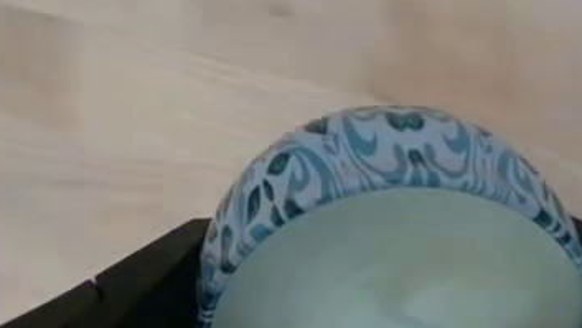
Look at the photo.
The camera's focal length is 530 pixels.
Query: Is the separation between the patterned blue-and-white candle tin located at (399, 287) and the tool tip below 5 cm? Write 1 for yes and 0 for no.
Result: 1
